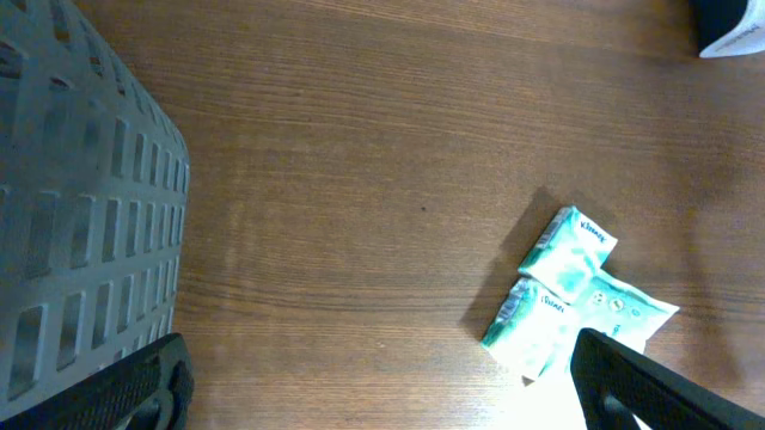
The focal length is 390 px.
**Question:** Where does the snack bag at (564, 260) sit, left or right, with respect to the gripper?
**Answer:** right

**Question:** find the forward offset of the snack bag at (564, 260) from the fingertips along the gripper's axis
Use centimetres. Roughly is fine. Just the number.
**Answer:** 22

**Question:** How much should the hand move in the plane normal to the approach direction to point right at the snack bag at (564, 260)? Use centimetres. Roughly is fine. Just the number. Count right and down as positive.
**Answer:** (16, 11)

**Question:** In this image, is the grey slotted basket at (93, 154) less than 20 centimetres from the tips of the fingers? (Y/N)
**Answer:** Y

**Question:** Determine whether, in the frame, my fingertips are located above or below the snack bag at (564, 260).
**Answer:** below

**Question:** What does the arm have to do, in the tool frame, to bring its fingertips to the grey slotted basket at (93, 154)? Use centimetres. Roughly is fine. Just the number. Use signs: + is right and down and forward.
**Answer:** (-11, -3, 7)

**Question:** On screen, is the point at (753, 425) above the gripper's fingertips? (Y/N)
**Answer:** N

